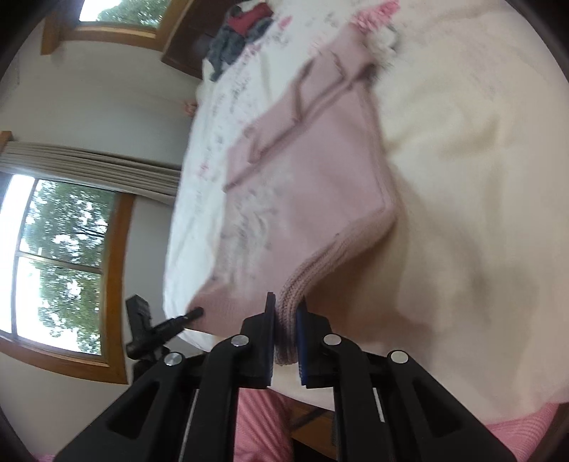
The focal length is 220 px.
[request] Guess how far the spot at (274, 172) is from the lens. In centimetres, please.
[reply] approximately 38.1 centimetres
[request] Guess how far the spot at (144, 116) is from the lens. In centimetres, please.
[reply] approximately 148.0 centimetres
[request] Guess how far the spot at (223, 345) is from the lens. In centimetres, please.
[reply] approximately 7.4 centimetres
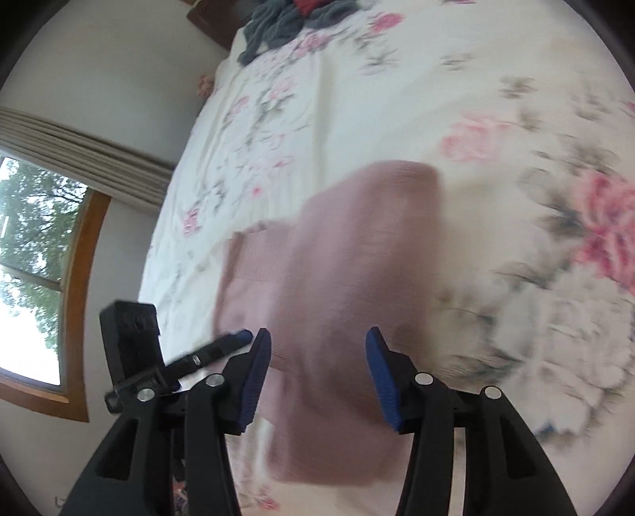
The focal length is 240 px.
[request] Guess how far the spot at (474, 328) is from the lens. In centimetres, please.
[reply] approximately 15.2 centimetres
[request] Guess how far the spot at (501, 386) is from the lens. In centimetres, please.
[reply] approximately 12.7 centimetres
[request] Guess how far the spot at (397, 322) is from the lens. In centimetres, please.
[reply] approximately 17.0 centimetres
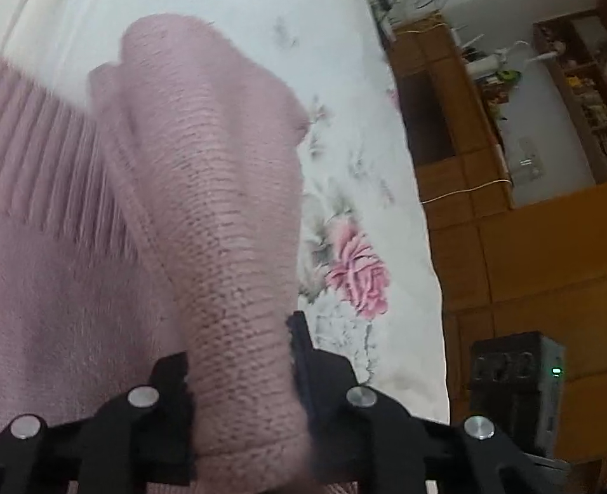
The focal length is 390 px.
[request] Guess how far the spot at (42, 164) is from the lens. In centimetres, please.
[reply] approximately 14.3 centimetres
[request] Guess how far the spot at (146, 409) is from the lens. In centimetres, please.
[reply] approximately 7.2 centimetres
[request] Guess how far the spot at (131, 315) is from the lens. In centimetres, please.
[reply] approximately 16.5 centimetres
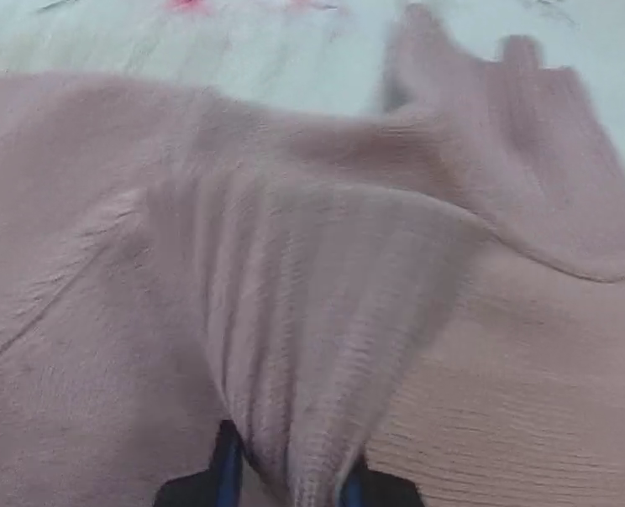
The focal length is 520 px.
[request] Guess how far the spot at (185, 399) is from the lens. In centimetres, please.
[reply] approximately 13.8 centimetres
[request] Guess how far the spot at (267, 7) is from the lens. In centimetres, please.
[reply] approximately 25.7 centimetres
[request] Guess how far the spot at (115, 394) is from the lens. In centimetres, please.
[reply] approximately 13.2 centimetres
